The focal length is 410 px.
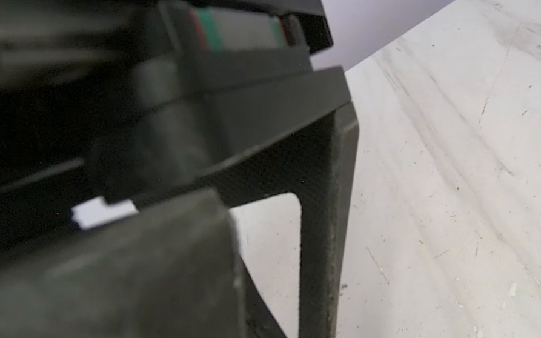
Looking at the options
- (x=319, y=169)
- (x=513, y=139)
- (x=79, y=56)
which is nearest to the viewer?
(x=79, y=56)

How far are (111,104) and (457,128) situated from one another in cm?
38.4

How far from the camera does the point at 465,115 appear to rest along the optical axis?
0.383 metres

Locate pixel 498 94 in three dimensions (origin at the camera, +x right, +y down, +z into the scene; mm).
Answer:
(216, -66, 364)

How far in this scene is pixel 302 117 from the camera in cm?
7.7

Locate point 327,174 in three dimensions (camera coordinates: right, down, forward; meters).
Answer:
(0.014, 0.001, 0.100)

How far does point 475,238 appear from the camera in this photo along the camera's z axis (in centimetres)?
29.4

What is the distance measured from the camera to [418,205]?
36.3 cm

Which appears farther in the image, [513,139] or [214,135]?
[513,139]

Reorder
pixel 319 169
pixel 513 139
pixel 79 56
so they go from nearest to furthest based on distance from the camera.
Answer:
pixel 79 56, pixel 319 169, pixel 513 139

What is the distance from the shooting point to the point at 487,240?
285mm

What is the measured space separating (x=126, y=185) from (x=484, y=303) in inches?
10.87

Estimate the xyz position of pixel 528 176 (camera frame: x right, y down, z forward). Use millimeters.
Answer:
(200, 5, 288)

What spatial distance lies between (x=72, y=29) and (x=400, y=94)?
484mm

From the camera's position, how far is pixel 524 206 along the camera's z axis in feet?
0.908

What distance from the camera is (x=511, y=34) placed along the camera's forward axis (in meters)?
0.398

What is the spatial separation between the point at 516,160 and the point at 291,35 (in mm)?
296

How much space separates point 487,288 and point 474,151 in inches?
5.12

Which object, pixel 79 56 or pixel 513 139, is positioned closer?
pixel 79 56

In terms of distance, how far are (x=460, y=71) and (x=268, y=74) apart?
0.422 m

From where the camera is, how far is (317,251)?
0.105 metres

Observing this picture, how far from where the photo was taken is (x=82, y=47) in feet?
0.162

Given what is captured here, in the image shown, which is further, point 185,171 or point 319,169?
point 319,169
